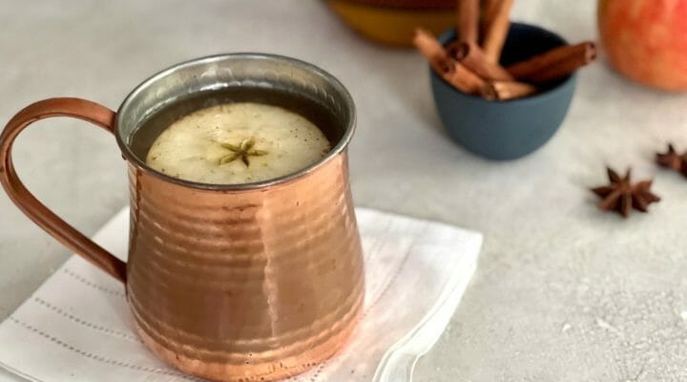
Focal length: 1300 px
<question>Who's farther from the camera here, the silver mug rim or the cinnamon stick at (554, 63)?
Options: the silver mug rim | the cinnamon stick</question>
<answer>the cinnamon stick</answer>
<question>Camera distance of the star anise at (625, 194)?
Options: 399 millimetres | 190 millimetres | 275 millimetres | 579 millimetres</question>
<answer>579 millimetres</answer>
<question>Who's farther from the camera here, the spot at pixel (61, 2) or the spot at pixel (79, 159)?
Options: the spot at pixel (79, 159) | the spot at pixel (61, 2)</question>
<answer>the spot at pixel (61, 2)</answer>
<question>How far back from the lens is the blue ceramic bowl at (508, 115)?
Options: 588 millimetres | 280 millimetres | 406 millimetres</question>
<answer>588 millimetres</answer>
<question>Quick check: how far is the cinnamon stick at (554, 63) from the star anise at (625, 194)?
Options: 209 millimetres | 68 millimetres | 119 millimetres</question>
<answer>68 millimetres</answer>
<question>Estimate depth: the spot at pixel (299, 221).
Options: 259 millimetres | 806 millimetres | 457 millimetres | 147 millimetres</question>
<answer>457 millimetres</answer>
